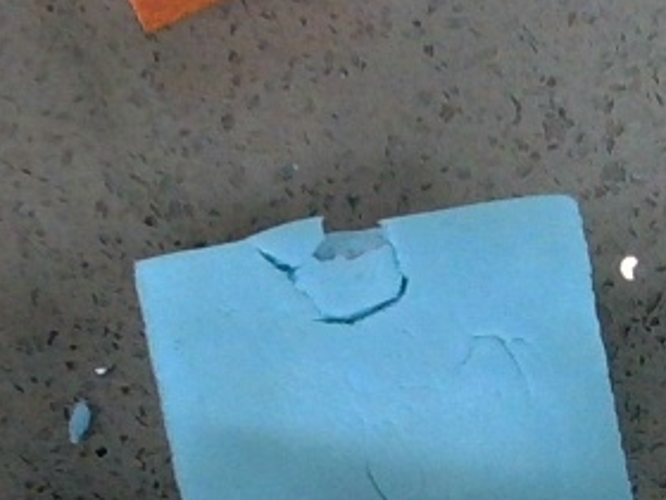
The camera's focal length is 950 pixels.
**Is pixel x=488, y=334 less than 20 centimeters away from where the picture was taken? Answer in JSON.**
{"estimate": true}

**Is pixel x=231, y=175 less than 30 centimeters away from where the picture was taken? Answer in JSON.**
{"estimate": true}

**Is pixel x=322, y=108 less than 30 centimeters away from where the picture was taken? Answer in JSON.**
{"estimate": true}

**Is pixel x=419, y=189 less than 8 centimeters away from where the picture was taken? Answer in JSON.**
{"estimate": false}

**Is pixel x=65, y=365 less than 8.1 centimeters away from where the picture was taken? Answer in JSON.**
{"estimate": false}

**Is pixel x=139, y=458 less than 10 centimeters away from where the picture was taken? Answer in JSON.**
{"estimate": false}

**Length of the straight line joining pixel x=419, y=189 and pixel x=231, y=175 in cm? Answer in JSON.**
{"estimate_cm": 3.7}

